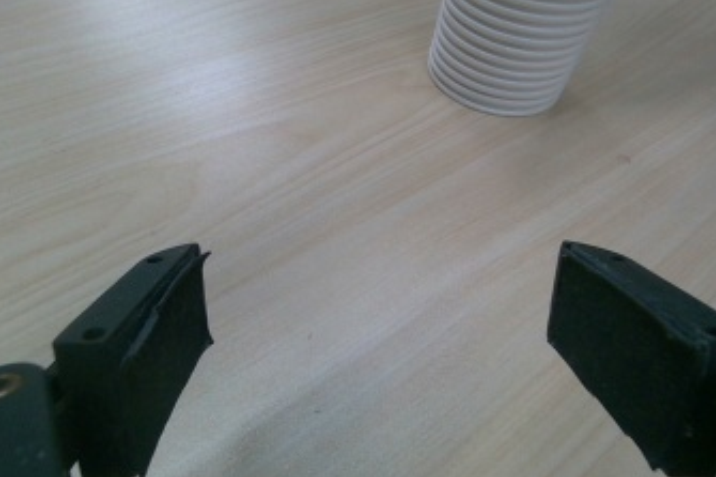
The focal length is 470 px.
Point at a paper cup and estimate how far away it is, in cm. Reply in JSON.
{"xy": [514, 26], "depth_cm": 19.9}
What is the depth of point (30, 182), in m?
0.186
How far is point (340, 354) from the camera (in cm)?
15.2
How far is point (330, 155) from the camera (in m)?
0.207
